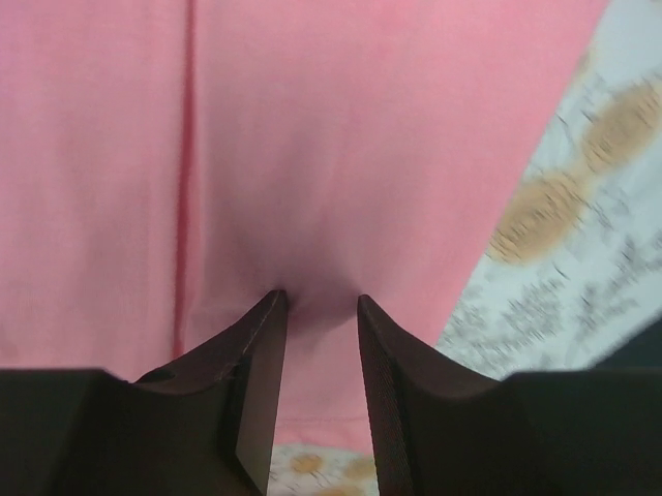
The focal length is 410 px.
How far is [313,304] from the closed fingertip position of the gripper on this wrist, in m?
0.010

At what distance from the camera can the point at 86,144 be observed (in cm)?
11.7

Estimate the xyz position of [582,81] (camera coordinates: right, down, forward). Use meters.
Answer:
(0.081, -0.053, 0.124)

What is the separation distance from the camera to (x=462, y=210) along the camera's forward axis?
146 mm

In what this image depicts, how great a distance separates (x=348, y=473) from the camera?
0.795ft

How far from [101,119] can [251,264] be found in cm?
6.4

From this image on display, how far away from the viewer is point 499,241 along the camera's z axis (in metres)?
0.157

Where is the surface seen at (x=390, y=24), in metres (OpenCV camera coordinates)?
(0.018, -0.060, 0.107)

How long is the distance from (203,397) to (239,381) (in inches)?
1.05

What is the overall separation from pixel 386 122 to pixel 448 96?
20mm

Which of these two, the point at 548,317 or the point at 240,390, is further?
the point at 548,317

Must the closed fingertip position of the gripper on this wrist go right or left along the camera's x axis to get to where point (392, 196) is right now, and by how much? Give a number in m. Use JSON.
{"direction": "right", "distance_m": 0.025}

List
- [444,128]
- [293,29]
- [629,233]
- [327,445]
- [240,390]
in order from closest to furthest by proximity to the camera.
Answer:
[240,390] < [293,29] < [444,128] < [629,233] < [327,445]

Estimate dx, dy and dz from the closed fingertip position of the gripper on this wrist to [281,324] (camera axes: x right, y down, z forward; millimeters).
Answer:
(-12, 6, -15)

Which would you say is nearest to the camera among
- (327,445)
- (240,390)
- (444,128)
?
(240,390)

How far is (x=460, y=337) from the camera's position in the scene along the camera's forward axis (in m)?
0.187

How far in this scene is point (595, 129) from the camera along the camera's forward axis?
0.444 ft

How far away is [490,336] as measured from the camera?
0.624 feet

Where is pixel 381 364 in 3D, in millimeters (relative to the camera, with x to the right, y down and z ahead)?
(12, 23, 83)

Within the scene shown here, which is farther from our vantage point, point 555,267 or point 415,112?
point 555,267

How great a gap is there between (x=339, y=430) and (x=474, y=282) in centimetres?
10.2

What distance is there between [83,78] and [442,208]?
0.117m

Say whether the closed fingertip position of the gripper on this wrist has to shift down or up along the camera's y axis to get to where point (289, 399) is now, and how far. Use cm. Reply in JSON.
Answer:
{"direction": "down", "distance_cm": 5.0}

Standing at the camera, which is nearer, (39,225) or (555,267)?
(39,225)

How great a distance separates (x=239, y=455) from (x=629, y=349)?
240mm

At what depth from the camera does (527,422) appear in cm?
3.2

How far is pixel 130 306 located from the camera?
0.489ft
